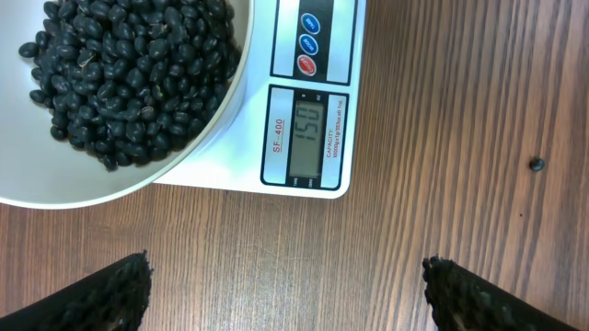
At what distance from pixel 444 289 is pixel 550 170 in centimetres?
19.3

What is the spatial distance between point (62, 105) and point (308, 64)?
0.152 m

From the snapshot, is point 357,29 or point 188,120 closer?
point 188,120

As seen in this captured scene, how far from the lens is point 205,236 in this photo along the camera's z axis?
22.3cm

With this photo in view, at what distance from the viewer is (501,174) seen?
218 mm

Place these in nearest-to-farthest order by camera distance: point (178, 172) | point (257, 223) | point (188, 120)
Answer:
point (188, 120) < point (178, 172) < point (257, 223)

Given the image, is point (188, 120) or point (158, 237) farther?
point (158, 237)

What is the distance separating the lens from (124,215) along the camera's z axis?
0.737ft

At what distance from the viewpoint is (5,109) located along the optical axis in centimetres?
16.5

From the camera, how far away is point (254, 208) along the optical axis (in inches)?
8.75

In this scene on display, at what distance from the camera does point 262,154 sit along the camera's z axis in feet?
0.661

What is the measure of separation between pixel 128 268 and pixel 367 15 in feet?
0.715

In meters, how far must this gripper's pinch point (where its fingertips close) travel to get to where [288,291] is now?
0.141

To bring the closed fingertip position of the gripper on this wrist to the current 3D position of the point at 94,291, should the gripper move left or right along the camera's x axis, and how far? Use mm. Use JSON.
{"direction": "left", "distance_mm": 47}

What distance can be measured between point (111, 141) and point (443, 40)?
23.4 cm

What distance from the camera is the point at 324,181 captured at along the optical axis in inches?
8.11

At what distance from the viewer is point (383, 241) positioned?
221mm

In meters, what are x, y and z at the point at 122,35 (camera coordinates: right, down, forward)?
(-0.095, -0.072, 0.163)

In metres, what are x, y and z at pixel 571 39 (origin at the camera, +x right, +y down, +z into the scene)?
(0.200, -0.093, 0.215)

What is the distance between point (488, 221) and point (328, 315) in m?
0.138

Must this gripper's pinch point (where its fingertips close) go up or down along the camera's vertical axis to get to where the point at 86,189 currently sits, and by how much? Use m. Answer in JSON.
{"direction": "up", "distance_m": 0.023}

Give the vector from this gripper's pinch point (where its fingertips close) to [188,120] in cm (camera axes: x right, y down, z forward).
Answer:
(-6.2, -6.0, 7.8)

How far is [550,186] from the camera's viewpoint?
21.8cm

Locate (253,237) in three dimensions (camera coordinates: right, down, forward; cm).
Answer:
(-3.2, 5.3, 22.3)

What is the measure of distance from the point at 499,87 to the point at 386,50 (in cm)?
8.8

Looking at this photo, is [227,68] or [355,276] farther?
[355,276]

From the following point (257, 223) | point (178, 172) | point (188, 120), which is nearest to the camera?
point (188, 120)
